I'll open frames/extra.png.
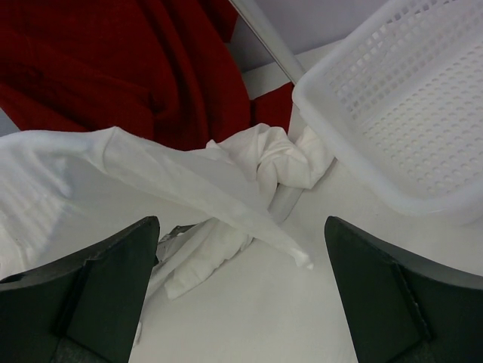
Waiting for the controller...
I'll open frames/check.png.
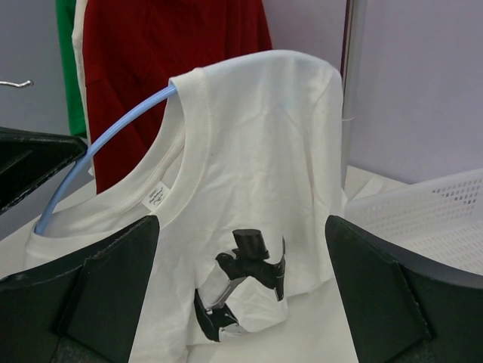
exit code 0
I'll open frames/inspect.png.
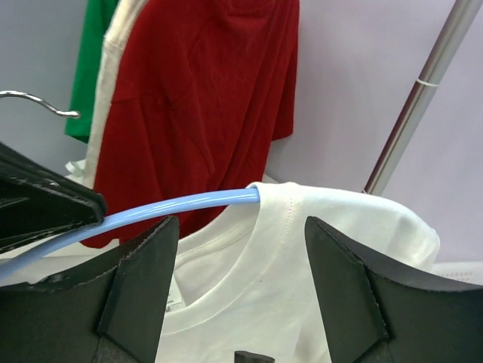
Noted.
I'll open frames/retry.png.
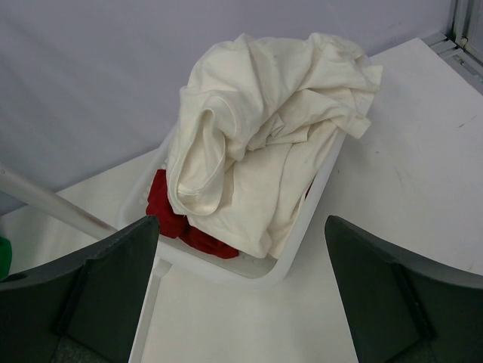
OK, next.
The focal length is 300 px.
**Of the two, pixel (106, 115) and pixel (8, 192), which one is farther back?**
pixel (106, 115)

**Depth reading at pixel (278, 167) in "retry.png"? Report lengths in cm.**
32.3 cm

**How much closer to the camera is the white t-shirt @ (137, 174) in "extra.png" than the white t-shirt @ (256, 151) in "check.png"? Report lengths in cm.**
6.7 cm

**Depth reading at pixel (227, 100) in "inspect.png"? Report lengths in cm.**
42.6 cm

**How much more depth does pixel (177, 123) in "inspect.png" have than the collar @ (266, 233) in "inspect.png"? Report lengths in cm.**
13.3 cm

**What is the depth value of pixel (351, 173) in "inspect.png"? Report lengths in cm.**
63.4 cm

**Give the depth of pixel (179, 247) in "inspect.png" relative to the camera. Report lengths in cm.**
21.4 cm

